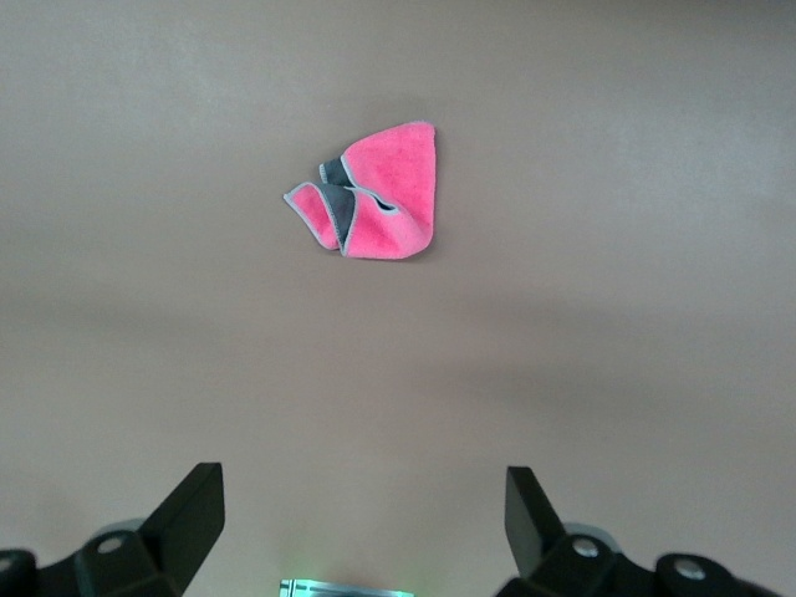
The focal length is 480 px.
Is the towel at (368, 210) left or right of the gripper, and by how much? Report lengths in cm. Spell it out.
Left by two centimetres.
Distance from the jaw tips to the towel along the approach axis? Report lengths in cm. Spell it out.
Thirty-eight centimetres.
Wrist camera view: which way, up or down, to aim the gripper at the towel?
Up.
